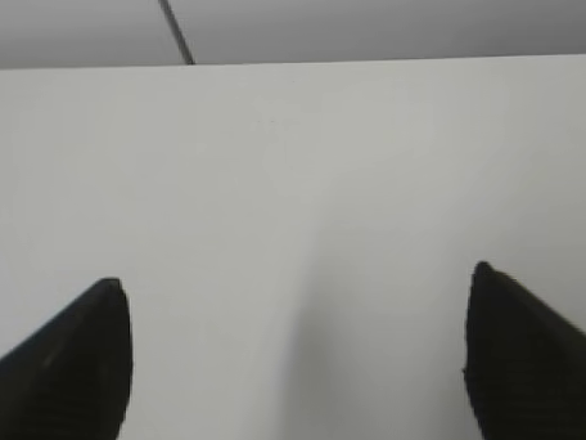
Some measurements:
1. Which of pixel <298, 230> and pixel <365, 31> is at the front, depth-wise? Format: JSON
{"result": "pixel <298, 230>"}
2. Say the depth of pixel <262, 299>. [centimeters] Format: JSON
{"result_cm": 22.3}
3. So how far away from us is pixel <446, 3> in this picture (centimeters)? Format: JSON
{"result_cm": 30.1}
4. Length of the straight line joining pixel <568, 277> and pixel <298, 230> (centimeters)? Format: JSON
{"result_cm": 9.3}
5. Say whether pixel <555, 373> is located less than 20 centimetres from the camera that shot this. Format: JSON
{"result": true}
